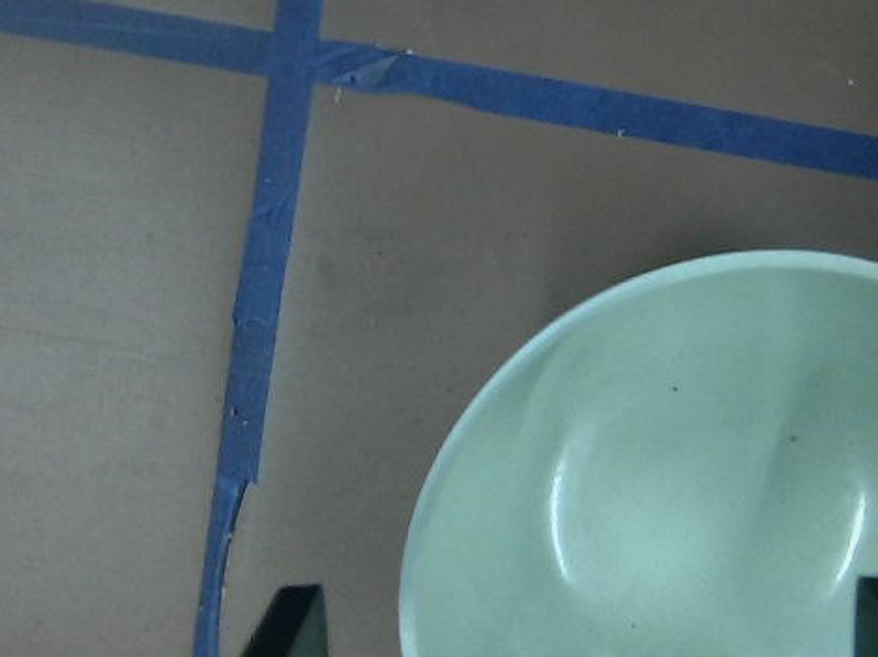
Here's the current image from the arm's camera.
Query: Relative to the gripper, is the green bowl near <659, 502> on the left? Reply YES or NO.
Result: NO
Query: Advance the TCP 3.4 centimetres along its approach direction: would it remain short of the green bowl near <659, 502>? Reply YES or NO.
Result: YES
